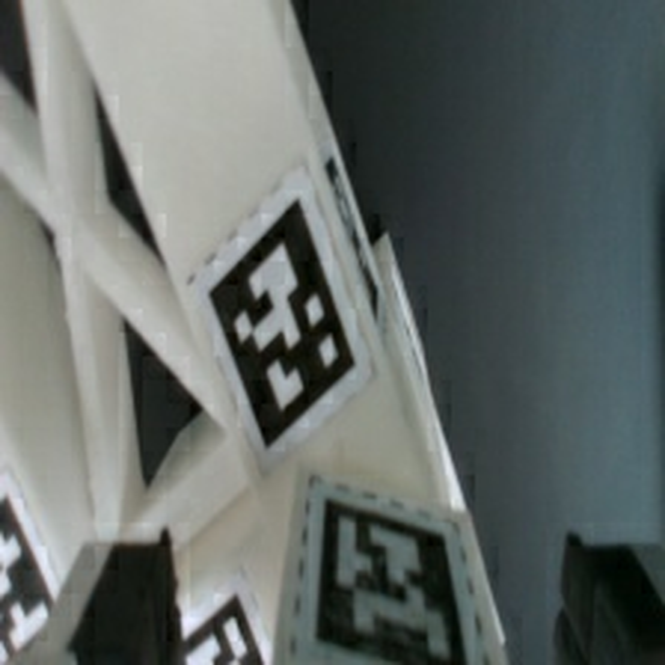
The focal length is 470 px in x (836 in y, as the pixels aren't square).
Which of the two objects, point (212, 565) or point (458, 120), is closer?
point (212, 565)

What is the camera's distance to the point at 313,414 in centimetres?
8.6

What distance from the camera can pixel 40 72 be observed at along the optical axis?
88mm

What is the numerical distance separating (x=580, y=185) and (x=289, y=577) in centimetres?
15.2

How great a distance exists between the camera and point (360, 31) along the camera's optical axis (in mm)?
170

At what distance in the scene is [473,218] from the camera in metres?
0.177

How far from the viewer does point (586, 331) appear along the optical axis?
0.180 metres

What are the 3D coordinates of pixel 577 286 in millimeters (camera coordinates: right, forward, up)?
(91, 178, 9)

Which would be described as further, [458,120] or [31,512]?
[458,120]

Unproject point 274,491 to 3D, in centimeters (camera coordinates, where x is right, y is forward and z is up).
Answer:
(-1.2, 8.9, -1.8)

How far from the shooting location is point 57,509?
0.097 m

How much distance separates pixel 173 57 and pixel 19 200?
57mm

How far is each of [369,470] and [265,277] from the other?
28mm

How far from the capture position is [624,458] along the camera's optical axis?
187mm

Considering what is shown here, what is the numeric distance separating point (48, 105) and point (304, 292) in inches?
2.10

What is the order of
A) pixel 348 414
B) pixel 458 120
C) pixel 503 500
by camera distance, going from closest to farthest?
pixel 348 414 → pixel 458 120 → pixel 503 500

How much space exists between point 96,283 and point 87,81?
0.023m

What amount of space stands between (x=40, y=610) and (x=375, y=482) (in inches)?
2.80

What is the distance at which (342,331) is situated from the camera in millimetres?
83

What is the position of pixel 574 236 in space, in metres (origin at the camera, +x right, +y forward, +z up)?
(0.088, 0.175, 0.019)

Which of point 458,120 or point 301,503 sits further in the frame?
point 458,120

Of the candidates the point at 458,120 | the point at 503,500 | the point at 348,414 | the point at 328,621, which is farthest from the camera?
the point at 503,500

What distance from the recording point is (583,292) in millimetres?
178
